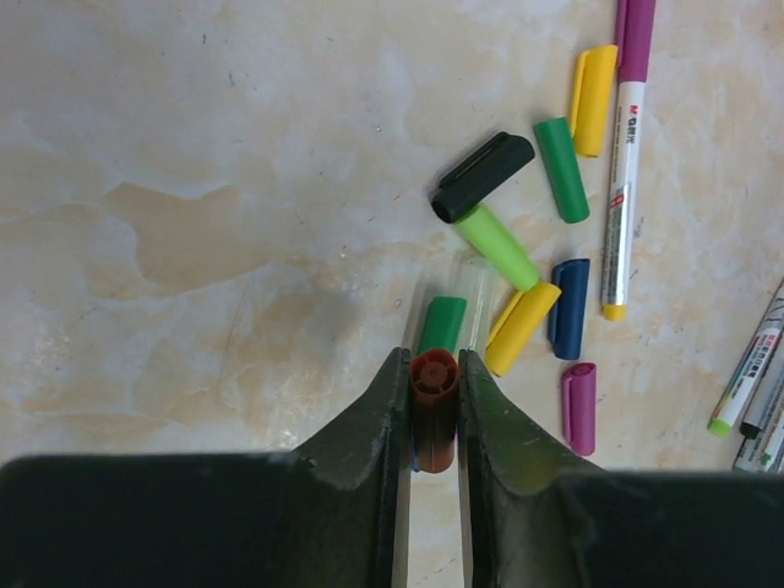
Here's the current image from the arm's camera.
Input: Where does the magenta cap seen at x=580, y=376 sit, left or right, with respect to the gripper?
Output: right
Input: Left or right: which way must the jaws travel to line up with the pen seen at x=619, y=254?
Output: right
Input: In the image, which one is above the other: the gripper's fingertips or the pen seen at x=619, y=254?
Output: the pen seen at x=619, y=254
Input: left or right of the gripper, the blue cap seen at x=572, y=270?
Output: right
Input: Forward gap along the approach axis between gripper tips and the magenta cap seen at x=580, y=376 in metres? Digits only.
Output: 0.037
